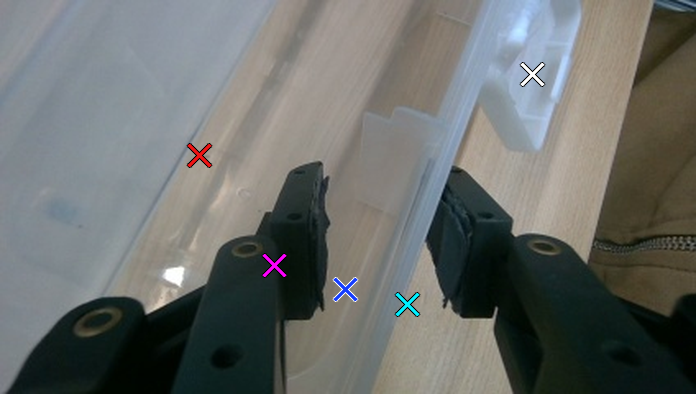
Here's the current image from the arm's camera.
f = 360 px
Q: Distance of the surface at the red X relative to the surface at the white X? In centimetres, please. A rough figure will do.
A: ~16 centimetres
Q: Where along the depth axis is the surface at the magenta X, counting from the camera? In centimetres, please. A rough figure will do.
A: ~7 centimetres
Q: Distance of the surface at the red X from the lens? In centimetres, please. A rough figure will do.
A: ~19 centimetres
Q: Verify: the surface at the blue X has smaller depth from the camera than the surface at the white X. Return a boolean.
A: false
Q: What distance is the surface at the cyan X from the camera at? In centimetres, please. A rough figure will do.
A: ~17 centimetres
